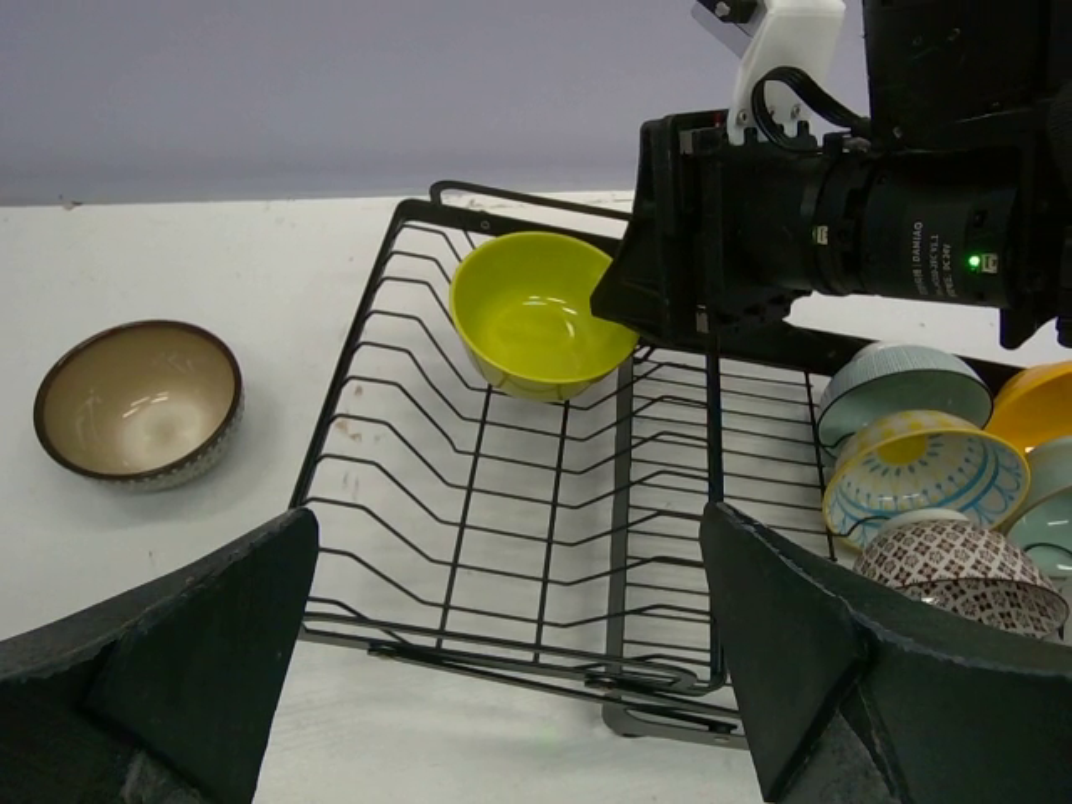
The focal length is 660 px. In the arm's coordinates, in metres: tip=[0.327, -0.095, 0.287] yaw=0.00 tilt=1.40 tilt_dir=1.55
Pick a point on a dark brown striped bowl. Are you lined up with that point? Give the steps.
Dark brown striped bowl: pixel (138, 402)
Going straight down, the gripper lands at: (469, 698)
Gap right in the image ≈ -0.227 m
Gap up in the image ≈ 0.171 m
Image right, in the arm's axes = (cos(yaw), sin(yaw)) = (cos(0.00), sin(0.00)) = (1.000, 0.000)
Image up, in the arm's axes = (-sin(yaw), cos(yaw)) = (0.000, 1.000)
Move = gap right × image right + gap up × image up = -0.227 × (1.000, 0.000) + 0.171 × (0.000, 1.000) = (-0.227, 0.171) m
Target = tip + move = (0.327, -0.095) + (-0.227, 0.171) = (0.100, 0.076) m
Length of the move = √((-0.227)² + 0.171²) = 0.284 m
Lined up (within 0.02 m)? 0.284 ≥ 0.02, so no
